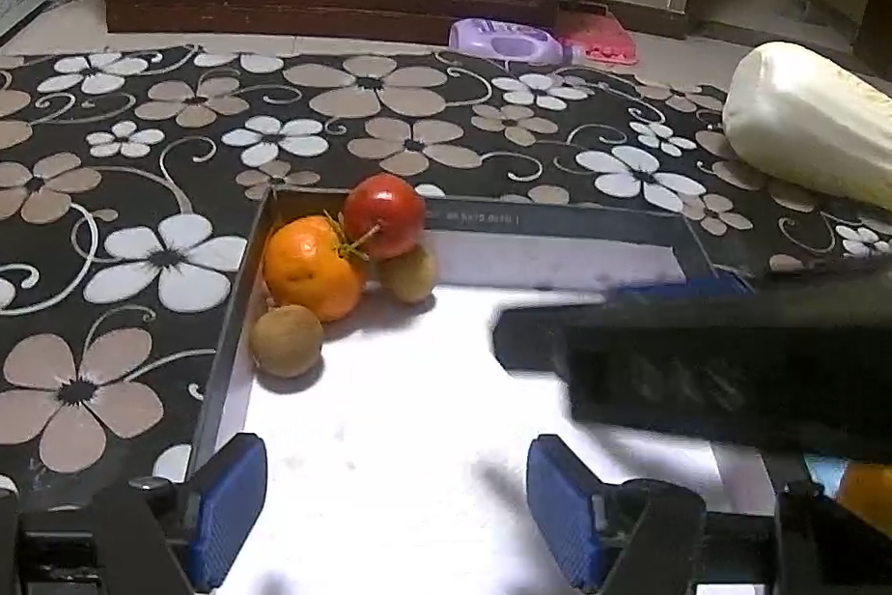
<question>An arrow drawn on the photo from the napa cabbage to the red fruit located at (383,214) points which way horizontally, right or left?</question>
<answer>Left</answer>
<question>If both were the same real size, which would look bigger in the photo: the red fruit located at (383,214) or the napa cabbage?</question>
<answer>The red fruit</answer>
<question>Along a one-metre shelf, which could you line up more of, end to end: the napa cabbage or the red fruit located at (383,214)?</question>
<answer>The red fruit</answer>
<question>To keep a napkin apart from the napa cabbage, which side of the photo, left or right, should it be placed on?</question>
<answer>Left</answer>
